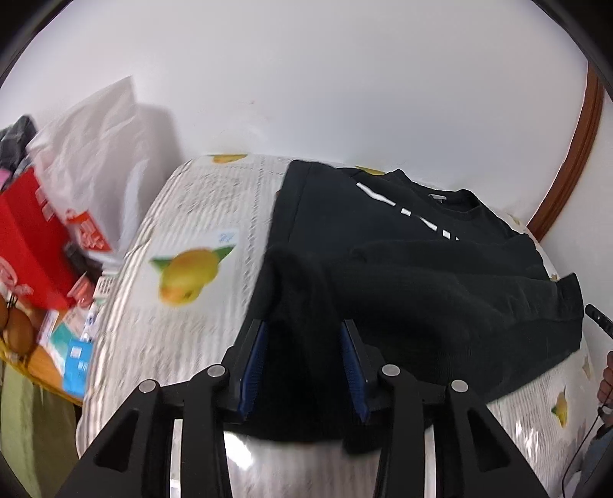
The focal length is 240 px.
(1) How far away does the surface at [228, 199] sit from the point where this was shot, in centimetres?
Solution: Depth: 26.0 centimetres.
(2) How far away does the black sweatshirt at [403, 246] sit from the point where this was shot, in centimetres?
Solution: Depth: 21.2 centimetres.
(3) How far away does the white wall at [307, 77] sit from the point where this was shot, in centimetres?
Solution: Depth: 26.3 centimetres.
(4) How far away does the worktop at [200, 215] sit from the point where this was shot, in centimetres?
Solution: Depth: 23.5 centimetres.
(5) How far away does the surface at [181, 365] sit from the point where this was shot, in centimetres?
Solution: Depth: 13.9 centimetres.
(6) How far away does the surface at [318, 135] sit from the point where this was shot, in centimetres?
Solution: Depth: 33.7 centimetres.
